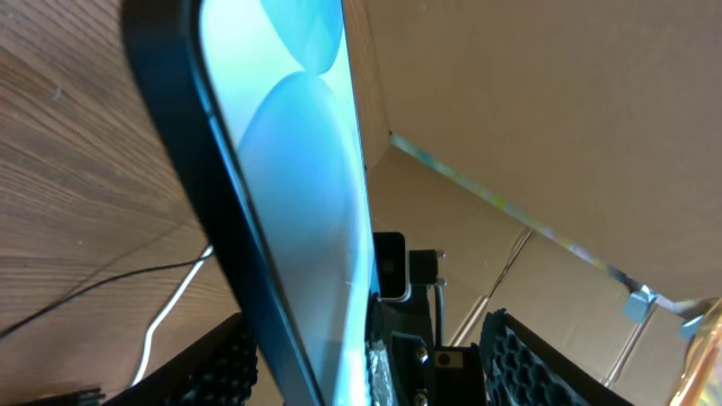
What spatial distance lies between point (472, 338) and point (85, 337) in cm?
76.6

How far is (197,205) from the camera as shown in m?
0.047

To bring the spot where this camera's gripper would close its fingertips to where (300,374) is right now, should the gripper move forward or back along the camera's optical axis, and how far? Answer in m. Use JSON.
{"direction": "back", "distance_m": 0.027}

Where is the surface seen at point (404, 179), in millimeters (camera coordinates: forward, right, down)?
(1039, 119, -67)

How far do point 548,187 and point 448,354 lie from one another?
2.069 feet

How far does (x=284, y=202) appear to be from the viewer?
0.060 meters

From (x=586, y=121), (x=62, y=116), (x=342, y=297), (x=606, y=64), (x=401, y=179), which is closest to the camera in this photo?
(x=342, y=297)

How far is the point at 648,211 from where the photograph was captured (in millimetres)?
596

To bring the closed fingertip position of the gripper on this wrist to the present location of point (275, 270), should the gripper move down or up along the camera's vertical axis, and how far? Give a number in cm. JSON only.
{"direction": "up", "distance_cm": 2.4}

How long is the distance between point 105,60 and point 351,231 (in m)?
0.346

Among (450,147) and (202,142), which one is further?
(450,147)

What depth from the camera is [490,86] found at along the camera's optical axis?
58.2 centimetres

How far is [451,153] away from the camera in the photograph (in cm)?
87.9

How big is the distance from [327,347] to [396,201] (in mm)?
947

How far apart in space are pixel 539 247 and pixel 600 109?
0.530 meters

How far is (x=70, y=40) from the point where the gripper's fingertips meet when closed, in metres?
0.353

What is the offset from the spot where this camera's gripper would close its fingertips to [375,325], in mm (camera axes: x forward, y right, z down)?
(34, 6, 9)

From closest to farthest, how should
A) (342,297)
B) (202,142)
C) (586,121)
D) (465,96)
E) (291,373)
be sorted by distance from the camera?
(202,142) < (291,373) < (342,297) < (586,121) < (465,96)

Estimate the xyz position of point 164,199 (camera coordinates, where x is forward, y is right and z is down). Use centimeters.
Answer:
(47.2, -25.6, -0.6)

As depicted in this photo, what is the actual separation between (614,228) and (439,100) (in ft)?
1.369

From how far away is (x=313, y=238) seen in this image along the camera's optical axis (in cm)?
7.3

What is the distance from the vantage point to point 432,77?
66.4 centimetres

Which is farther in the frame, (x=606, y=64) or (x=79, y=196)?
(x=606, y=64)

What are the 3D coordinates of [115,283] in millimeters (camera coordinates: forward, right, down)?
(480, -325, 106)

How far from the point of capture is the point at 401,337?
0.158m

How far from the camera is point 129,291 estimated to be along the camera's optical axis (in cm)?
50.9
